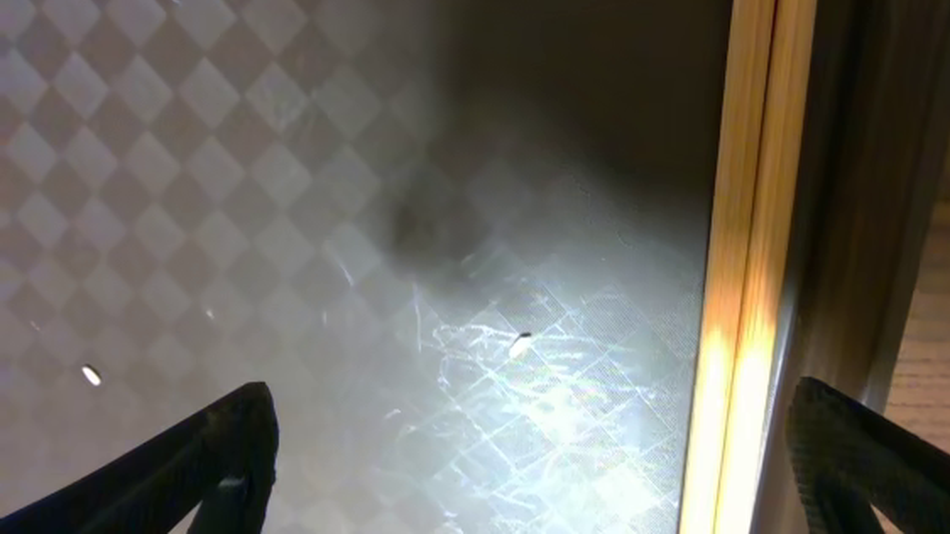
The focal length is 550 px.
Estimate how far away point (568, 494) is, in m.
0.14
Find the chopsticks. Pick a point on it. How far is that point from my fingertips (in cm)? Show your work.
Where the fingertips would meet: at (534, 428), depth: about 9.5 cm
Chopsticks: at (763, 179), depth: about 10.6 cm
Forward = object depth - fingertip depth = 10.6 - 9.5 = 1.1 cm
Right of the fingertips: about 4.4 cm
Down from the fingertips: about -4.4 cm
Straight-line distance = sqrt(forward^2 + right^2 + down^2) = sqrt(1.1^2 + 4.4^2 + (-4.4)^2) = 6.3 cm
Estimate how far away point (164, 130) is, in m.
0.13
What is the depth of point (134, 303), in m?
0.15
